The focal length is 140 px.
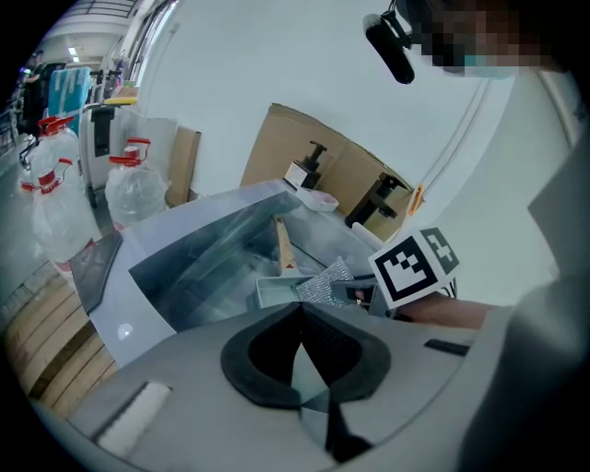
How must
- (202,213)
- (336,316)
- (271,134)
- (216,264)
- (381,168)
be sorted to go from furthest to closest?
(271,134), (381,168), (216,264), (202,213), (336,316)

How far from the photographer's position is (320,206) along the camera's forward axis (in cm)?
33.8

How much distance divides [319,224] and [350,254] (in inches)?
4.81

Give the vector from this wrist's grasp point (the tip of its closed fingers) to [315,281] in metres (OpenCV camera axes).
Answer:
(0.033, 0.049, 0.180)

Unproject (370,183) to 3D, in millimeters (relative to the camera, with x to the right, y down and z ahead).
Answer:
(229, -158, 391)

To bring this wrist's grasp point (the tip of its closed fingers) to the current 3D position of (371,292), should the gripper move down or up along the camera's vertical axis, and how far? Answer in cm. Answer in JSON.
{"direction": "down", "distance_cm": 2.4}

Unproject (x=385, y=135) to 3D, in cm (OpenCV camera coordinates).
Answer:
(27.5, -30.7, 33.2)

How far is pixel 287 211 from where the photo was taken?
37.6 cm

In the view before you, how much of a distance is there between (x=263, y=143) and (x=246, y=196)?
35.0 centimetres

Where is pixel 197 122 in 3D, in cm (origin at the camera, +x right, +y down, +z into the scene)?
(-50.3, -57.3, 50.3)

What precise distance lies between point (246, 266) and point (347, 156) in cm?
41.9

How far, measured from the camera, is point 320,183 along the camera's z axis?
44.8 cm

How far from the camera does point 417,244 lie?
0.361ft

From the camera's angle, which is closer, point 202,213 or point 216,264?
point 202,213

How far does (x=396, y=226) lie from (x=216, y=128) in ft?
2.781

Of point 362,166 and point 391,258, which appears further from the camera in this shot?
point 362,166

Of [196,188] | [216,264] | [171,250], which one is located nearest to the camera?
[171,250]

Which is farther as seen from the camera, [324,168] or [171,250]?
[324,168]

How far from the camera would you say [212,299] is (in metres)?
0.197

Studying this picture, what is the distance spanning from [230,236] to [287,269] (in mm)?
129

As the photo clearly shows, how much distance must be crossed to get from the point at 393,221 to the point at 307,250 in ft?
0.994

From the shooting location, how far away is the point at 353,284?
193 millimetres

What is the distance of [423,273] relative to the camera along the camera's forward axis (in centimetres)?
10.0

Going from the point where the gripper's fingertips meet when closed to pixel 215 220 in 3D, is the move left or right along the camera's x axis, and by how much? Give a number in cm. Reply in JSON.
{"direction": "left", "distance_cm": 11.2}

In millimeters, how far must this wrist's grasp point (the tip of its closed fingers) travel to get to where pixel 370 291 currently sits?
109

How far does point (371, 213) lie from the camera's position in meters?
0.346

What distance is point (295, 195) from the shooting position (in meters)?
0.351
